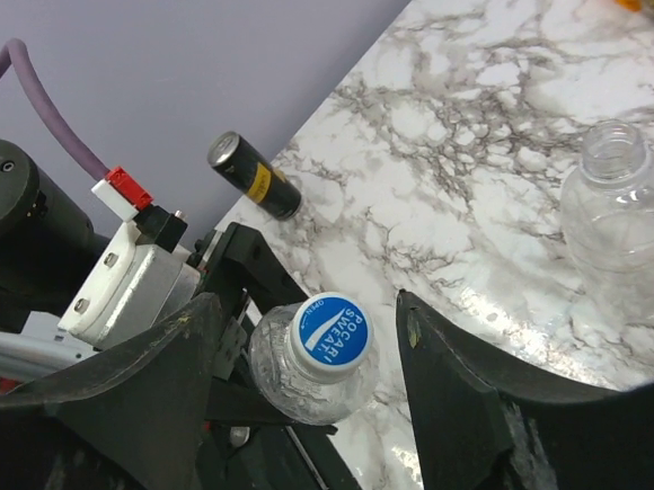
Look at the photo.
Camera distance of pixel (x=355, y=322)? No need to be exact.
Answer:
About 16 centimetres.
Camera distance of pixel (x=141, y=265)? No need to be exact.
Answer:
About 16 centimetres.
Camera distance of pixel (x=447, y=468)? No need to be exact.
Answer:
About 9 centimetres.
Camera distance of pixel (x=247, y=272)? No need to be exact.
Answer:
About 24 centimetres.
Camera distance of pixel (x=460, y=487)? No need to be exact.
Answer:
About 8 centimetres.
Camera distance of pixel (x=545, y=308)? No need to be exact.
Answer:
About 40 centimetres.
